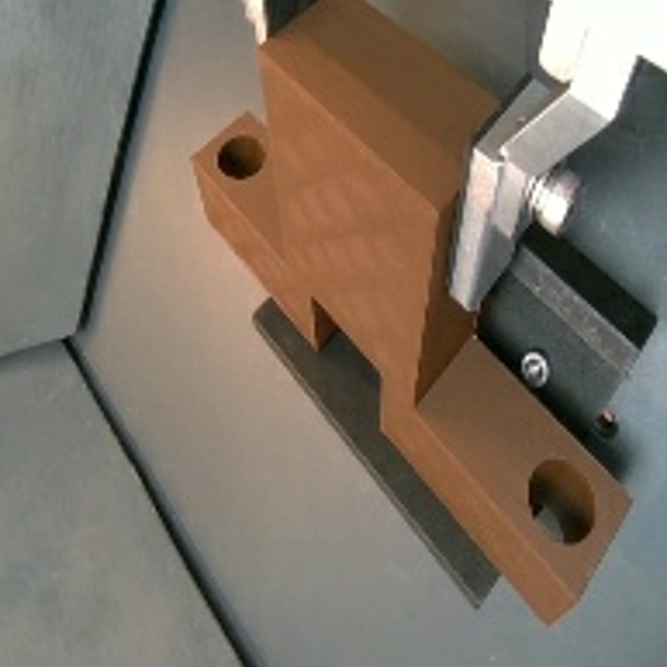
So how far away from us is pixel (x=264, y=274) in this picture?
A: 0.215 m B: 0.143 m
A

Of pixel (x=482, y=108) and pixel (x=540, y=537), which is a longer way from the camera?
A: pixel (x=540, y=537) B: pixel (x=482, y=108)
A

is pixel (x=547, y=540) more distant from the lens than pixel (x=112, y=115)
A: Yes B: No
B

